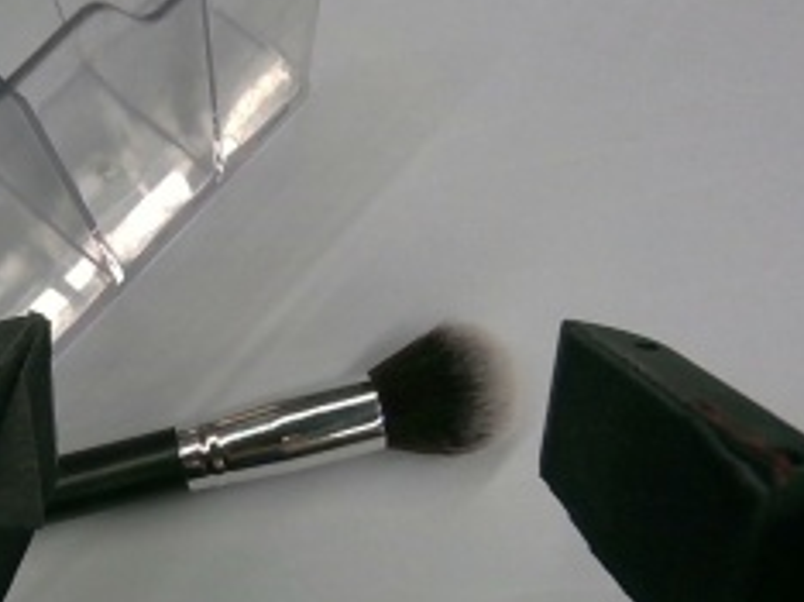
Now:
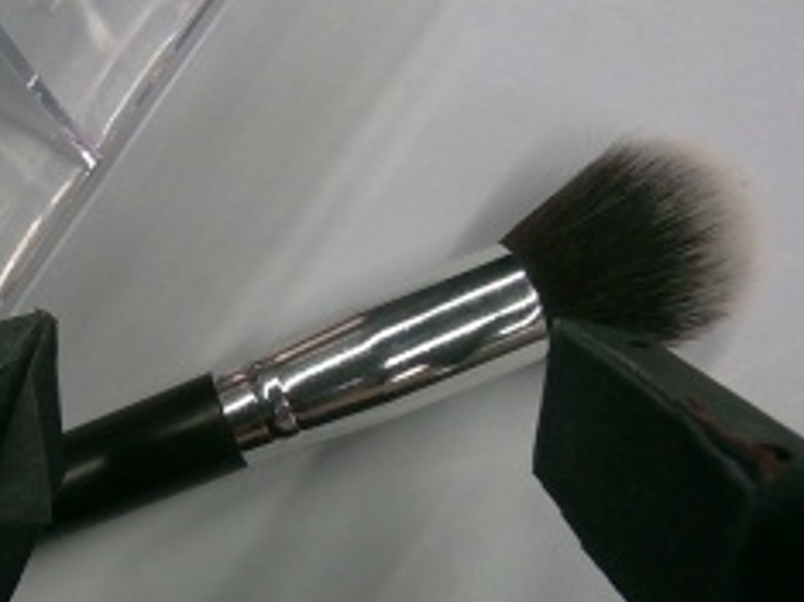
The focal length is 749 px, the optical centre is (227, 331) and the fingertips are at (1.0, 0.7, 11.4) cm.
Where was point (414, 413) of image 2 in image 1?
[302, 472]
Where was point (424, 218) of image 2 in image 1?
[326, 350]
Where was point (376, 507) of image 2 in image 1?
[271, 532]
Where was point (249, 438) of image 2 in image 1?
[193, 472]
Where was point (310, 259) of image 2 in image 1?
[252, 366]
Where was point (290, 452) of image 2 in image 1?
[219, 485]
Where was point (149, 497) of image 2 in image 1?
[123, 500]
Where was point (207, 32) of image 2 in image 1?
[208, 204]
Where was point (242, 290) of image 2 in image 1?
[204, 378]
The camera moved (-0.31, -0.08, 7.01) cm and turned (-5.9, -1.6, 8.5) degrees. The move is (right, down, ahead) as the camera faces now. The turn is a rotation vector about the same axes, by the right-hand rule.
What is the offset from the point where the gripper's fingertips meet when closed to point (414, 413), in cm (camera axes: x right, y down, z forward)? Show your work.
Same point in image 1: (302, 472)
Lens distortion: small
Without the rotation = (302, 472) rotated by (5.9, 1.6, -8.5) degrees = (336, 380)
Disparity in x = 336 − 414 = -78 px
Pixels from centre = 336 − 227 = 109 px
Depth = (focal length × move right − pixels from centre × move ahead) ÷ disparity = (749 × (-0.31) − 109 × 7.01) ÷ (-78) = (-232.19 − 764.09) ÷ (-78) = -996.28 ÷ (-78) = 12.8 cm
Right of the camera = (x − centre x) × depth ÷ focal length = (414 − 227) × 12.8 ÷ 749 = 3.2 cm
Down from the camera = (y − centre y) × depth ÷ focal length = (413 − 331) × 12.8 ÷ 749 = 1.4 cm
From the fingertips = (right, down, depth) − fingertips = (3.2, 1.4, 12.8) − (1.0, 0.7, 11.4) = (2.2, 0.7, 1.4) cm
Between the fingers? maybe
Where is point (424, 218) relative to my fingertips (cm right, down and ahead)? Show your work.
Same point in image 1: (326, 350)
Lens distortion: small
Without the rotation = (326, 350) rotated by (5.9, 1.6, -8.5) degrees = (344, 256)
Disparity in x = 344 − 424 = -80 px
Pixels from centre = 344 − 227 = 117 px
Depth = (focal length × move right − pixels from centre × move ahead) ÷ disparity = (749 × (-0.31) − 117 × 7.01) ÷ (-80) = (-232.19 − 820.17) ÷ (-80) = -1052.36 ÷ (-80) = 13.2 cm
Right of the camera = (x − centre x) × depth ÷ focal length = (424 − 227) × 13.2 ÷ 749 = 3.5 cm
Down from the camera = (y − centre y) × depth ÷ focal length = (218 − 331) × 13.2 ÷ 749 = -2.0 cm
From the fingertips = (right, down, depth) − fingertips = (3.5, -2.0, 13.2) − (1.0, 0.7, 11.4) = (2.5, -2.7, 1.8) cm
Between the fingers? no
